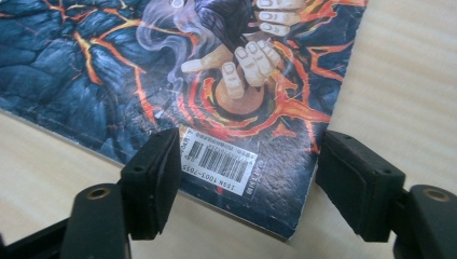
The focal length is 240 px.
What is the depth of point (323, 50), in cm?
10.9
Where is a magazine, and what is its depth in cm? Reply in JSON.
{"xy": [162, 65], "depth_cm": 11.3}
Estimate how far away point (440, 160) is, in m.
0.111
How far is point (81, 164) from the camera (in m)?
0.111
